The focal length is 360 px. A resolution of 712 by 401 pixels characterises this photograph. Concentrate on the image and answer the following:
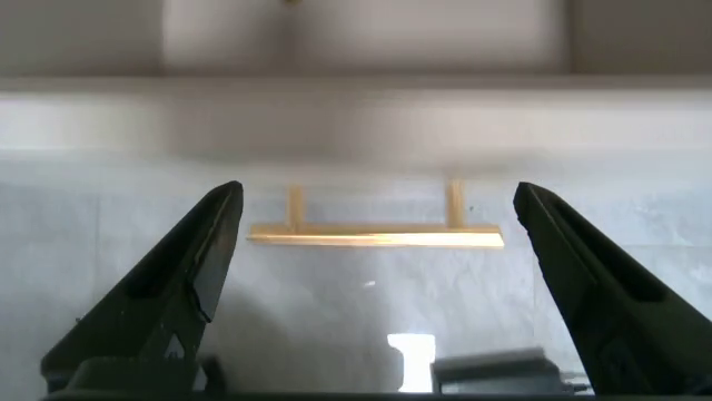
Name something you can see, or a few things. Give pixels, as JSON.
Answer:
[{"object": "gold handle", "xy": [376, 234]}]

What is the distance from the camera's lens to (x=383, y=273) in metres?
0.304

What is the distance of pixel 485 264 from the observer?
298 mm

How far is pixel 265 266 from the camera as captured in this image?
0.320m

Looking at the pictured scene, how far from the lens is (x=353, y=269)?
1.004ft

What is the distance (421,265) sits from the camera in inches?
11.65

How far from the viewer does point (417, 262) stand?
0.974 feet
